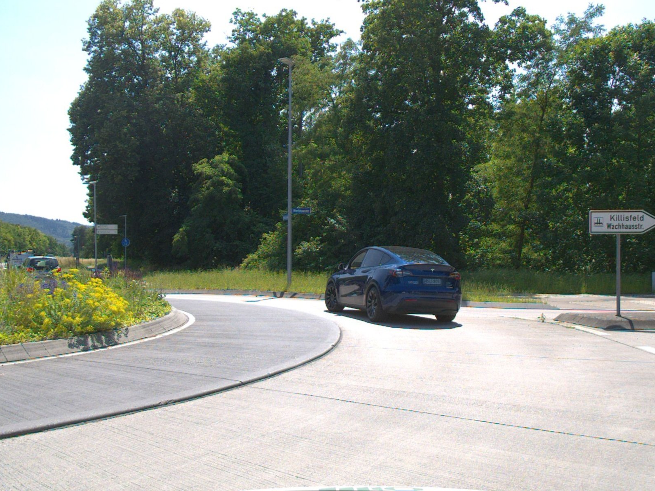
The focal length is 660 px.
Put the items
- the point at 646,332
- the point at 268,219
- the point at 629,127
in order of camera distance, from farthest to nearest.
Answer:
the point at 268,219 > the point at 629,127 > the point at 646,332

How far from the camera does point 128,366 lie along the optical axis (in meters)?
8.03

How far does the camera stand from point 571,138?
1247 inches

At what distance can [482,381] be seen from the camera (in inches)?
299

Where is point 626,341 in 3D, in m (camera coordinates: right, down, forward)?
(5.35, 1.63, 11.75)

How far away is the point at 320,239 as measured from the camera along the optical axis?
37897 mm

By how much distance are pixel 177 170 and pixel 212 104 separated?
7.17 metres

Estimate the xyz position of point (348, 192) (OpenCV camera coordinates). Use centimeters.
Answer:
(147, -341, 4512)

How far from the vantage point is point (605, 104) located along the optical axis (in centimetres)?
3152

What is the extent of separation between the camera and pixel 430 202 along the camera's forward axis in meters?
34.2

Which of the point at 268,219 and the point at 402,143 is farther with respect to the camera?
the point at 268,219

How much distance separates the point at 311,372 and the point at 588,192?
30.0m

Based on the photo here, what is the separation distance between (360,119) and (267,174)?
22314 millimetres

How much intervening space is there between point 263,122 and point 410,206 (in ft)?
85.9

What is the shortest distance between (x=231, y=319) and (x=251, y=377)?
6.24m

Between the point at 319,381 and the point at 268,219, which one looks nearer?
the point at 319,381

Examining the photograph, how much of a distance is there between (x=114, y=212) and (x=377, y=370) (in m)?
49.8

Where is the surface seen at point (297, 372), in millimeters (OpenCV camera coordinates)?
(-365, 1449, 7944)

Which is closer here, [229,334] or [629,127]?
[229,334]

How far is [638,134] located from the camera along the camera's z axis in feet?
108

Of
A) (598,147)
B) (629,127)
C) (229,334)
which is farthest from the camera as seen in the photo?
(598,147)

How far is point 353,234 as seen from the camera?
35929 millimetres

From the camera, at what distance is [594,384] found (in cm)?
787
